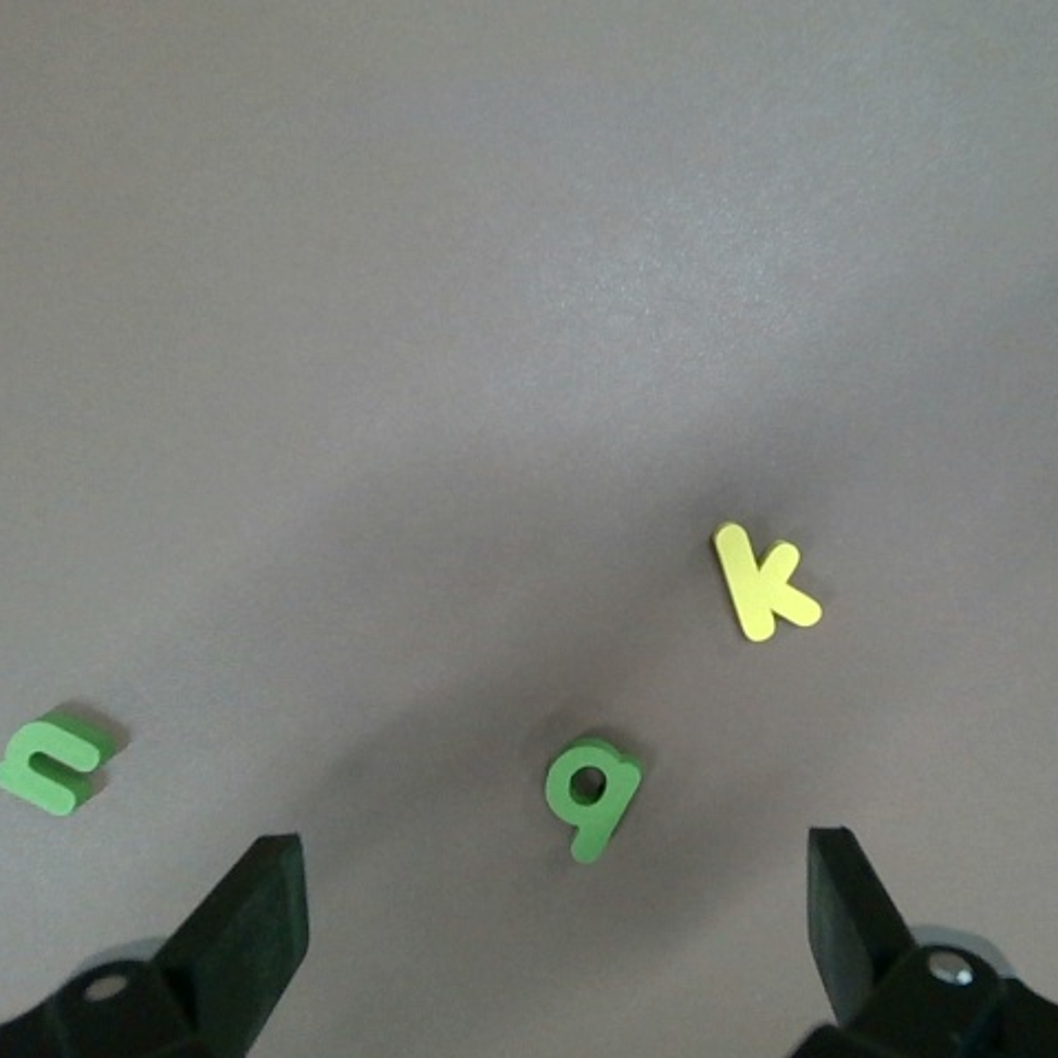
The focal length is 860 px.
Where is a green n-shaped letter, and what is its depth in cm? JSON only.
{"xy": [54, 750], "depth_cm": 23.5}
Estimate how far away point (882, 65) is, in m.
0.227
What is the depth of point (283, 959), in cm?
13.8
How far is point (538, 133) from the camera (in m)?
0.228
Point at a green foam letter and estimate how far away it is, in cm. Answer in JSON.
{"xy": [594, 805], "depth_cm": 23.9}
